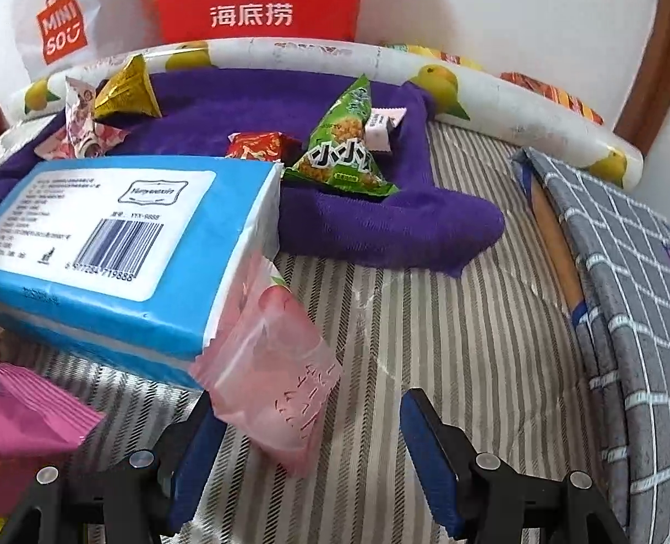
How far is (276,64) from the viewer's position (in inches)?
11.19

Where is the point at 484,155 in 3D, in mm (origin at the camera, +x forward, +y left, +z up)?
(300, -148, 118)

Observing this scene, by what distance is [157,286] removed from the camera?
9.2cm

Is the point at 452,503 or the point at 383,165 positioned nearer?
the point at 452,503

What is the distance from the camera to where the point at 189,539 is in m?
0.089

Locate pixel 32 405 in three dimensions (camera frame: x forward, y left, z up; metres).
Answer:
(0.070, 0.097, -0.040)

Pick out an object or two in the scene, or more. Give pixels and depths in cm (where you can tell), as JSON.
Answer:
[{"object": "blue tissue pack", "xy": [120, 246], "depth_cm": 9.9}, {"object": "towel", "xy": [362, 208], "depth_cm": 15.8}, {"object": "pink-and-yellow packet", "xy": [4, 428]}, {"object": "green packet", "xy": [346, 147], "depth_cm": 18.3}, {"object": "translucent pink packet", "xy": [274, 384], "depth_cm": 9.7}]

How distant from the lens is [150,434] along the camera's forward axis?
0.371 feet

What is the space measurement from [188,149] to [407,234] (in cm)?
18.7

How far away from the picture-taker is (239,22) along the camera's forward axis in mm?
291

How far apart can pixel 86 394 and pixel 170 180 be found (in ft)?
0.346

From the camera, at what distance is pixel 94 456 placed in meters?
0.101

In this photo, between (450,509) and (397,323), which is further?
(397,323)

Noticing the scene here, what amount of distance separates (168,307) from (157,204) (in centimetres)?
4.6

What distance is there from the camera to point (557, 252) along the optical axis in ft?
0.666

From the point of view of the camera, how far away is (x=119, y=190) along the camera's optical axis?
11.7cm

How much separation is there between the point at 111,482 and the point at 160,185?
108mm

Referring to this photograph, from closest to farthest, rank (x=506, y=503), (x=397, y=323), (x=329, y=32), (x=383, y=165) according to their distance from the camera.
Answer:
(x=506, y=503) < (x=397, y=323) < (x=383, y=165) < (x=329, y=32)
